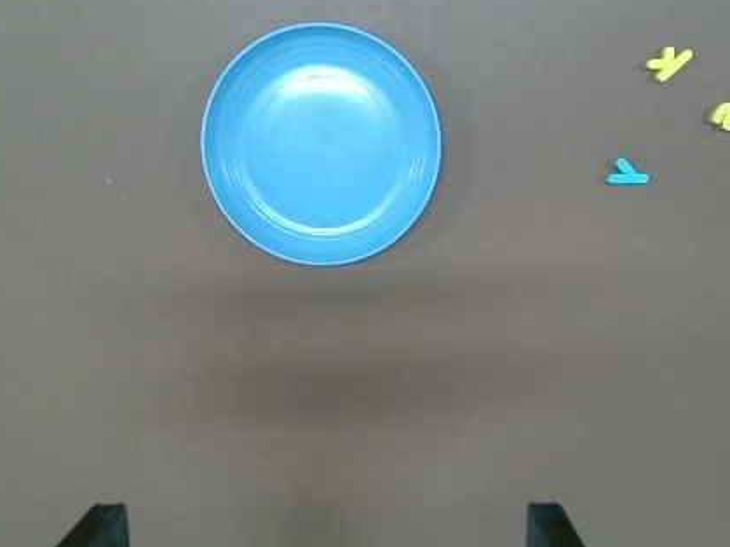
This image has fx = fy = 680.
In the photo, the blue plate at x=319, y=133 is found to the left of the gripper.
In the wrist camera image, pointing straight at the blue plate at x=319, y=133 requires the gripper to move up.
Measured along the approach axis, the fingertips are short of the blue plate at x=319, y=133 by 419 mm.
